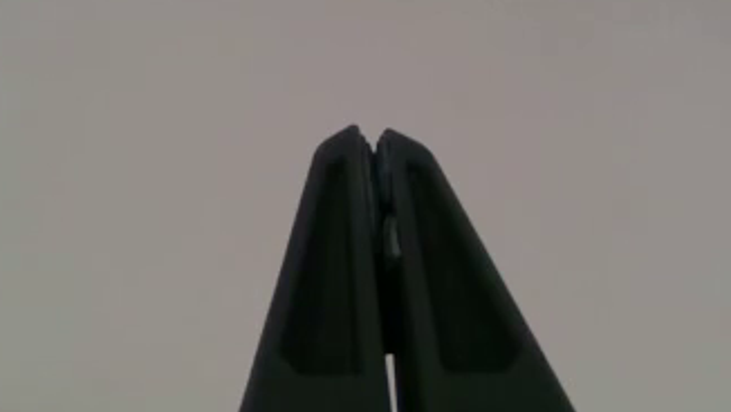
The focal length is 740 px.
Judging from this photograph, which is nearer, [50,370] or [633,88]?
[50,370]

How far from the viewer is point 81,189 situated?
1.462 ft

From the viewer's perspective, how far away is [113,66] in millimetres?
532

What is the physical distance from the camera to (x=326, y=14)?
1.911 ft

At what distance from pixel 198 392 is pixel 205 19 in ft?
1.082

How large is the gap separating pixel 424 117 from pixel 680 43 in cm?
22.3

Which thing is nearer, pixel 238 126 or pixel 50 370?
pixel 50 370

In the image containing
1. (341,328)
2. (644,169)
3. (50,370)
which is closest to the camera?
(341,328)

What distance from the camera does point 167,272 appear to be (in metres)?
0.405

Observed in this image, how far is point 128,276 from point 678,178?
1.105 feet

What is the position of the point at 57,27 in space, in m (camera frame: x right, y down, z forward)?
(-0.249, -0.144, 0.567)

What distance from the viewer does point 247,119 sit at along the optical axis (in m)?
0.493

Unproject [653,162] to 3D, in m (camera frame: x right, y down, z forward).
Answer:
(0.182, -0.028, 0.474)

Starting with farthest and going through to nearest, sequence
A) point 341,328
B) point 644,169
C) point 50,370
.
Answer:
1. point 644,169
2. point 50,370
3. point 341,328

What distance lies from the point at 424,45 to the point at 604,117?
5.56 inches

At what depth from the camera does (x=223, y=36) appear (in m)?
0.558

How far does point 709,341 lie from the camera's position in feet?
1.261

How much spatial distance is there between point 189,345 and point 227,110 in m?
0.185

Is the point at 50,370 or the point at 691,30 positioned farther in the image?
the point at 691,30

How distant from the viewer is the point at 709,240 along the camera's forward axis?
0.432 m

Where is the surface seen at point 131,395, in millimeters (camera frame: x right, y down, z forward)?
(-115, 93, 355)

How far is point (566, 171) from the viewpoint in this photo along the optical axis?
0.467 metres

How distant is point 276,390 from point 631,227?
399 millimetres
